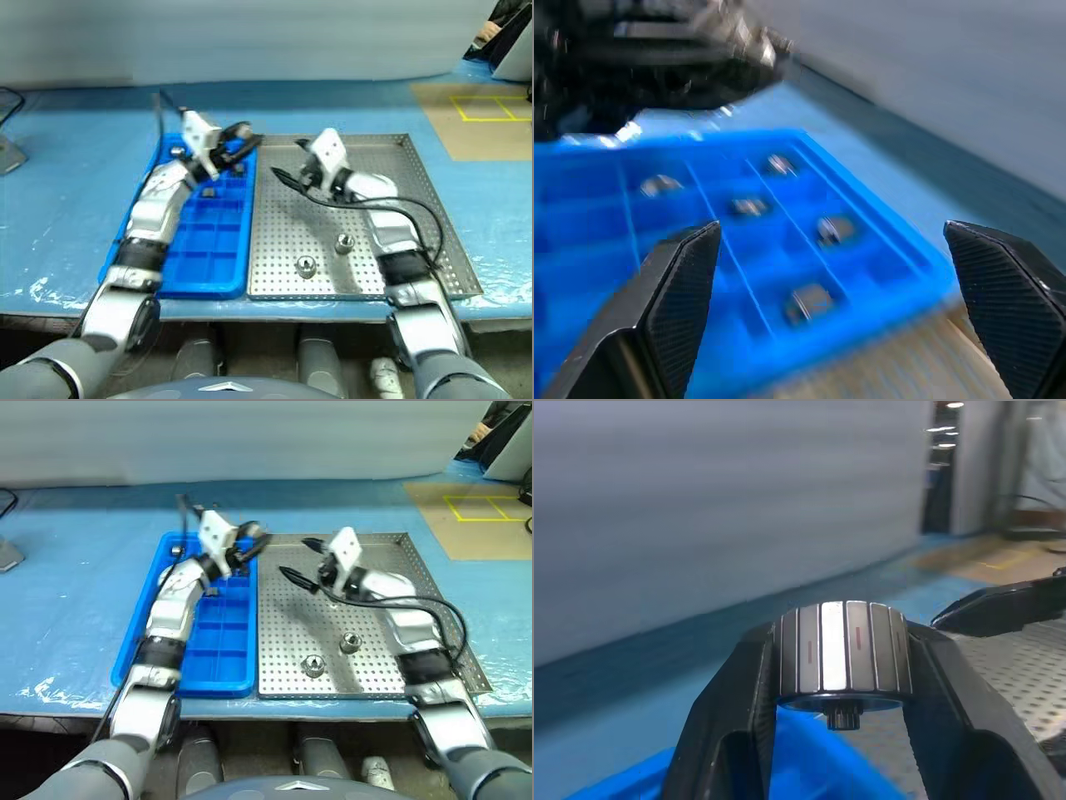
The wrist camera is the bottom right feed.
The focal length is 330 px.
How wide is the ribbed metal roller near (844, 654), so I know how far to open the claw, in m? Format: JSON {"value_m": 0.032}
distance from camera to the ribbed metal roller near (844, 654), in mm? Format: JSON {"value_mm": 77}
